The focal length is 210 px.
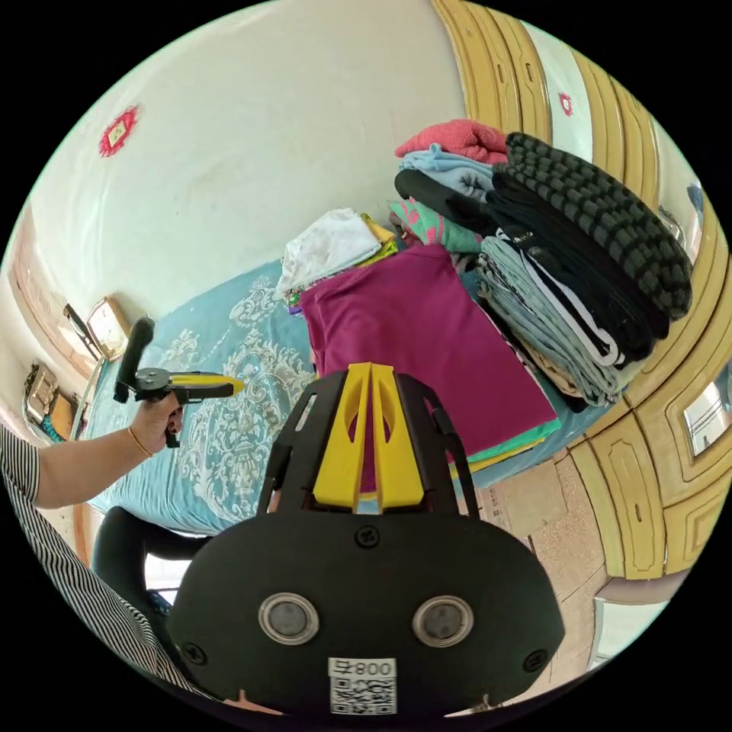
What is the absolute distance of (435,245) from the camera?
1.595 ft

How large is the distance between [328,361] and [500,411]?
308 mm

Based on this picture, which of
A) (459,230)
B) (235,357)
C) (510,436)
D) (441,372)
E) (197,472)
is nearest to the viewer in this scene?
(510,436)

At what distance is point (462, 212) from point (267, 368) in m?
0.776

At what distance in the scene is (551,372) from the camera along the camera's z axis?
38.0 cm

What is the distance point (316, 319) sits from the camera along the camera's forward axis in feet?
1.431

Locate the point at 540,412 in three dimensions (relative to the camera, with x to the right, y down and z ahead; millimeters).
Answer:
(285, 68, 283)

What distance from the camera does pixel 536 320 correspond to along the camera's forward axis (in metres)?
0.379

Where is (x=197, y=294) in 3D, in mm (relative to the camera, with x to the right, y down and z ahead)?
(-1183, -531, 1135)

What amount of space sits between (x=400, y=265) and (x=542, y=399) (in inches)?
16.53

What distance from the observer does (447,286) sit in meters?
0.455

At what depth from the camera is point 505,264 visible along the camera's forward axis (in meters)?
0.414

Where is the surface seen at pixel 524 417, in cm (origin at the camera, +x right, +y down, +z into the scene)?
(25.2, 7.4, 29.0)

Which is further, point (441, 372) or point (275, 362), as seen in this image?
point (275, 362)

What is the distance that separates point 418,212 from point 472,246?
0.788 ft

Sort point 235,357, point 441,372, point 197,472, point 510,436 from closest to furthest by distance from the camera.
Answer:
point 510,436
point 441,372
point 197,472
point 235,357

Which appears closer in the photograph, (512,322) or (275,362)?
(512,322)

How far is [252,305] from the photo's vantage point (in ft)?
2.930

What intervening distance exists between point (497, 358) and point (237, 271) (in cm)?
146.6

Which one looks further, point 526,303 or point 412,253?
point 412,253

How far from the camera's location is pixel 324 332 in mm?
414

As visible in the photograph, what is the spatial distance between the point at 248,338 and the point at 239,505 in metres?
0.595

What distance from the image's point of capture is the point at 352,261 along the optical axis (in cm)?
65.6
